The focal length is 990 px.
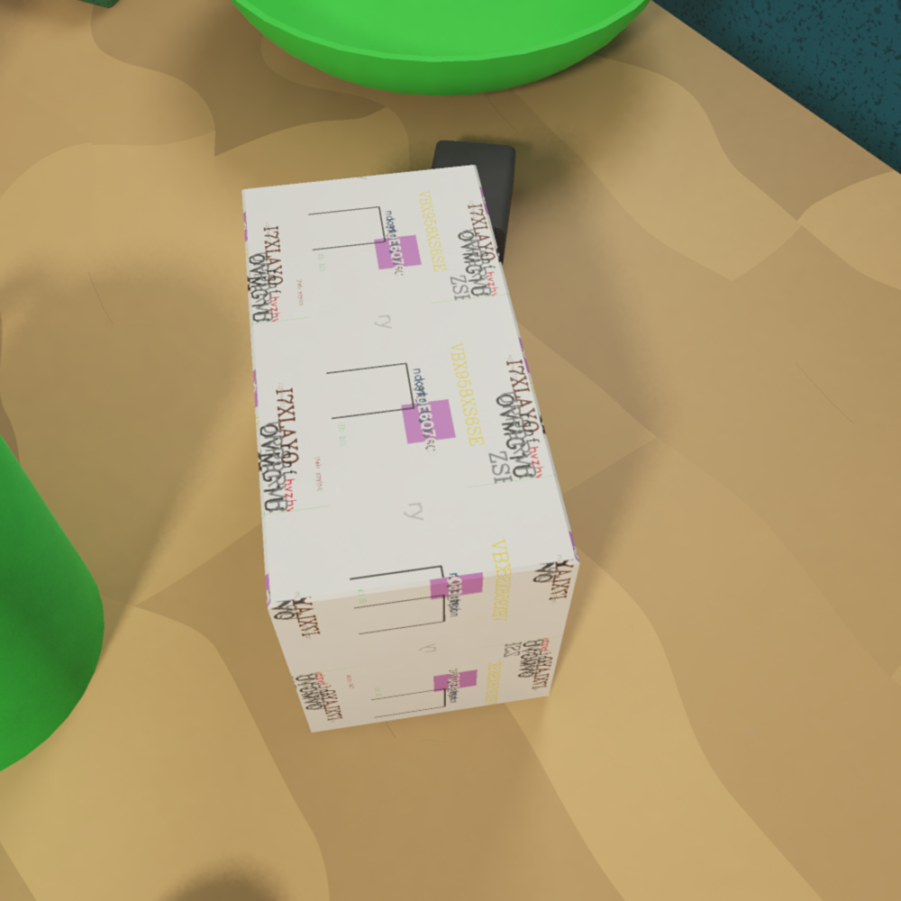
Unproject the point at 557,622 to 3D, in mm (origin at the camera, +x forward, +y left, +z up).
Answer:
(222, -24, -39)

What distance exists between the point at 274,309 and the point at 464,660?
9.5 centimetres

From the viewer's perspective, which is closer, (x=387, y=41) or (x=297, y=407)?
(x=297, y=407)

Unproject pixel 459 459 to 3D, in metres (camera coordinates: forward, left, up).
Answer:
(0.213, -0.002, -0.002)

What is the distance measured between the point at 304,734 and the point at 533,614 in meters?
0.078

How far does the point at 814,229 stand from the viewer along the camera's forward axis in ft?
1.187

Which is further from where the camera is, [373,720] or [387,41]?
[387,41]

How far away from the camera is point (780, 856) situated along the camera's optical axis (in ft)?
0.788

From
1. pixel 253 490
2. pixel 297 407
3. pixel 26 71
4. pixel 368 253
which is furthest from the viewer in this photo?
pixel 26 71

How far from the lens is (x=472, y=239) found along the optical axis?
0.250 meters

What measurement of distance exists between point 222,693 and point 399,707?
4.9cm

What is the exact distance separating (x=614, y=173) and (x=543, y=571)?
22.6 centimetres

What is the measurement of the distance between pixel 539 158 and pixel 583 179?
0.067ft

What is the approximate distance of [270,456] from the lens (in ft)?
0.699

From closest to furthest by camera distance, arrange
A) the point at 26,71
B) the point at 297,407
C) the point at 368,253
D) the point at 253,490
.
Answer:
the point at 297,407 < the point at 368,253 < the point at 253,490 < the point at 26,71

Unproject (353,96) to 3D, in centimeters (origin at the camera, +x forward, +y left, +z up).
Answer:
(40.5, 4.0, 14.5)

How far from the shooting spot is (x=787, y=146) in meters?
0.388

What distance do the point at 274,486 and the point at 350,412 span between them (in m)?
0.025

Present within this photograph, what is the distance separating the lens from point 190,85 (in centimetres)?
40.9

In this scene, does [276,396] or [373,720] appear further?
[373,720]

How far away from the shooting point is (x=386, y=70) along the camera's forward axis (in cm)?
35.1

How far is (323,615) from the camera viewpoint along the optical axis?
0.201 meters

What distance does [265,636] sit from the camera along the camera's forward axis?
10.71 inches
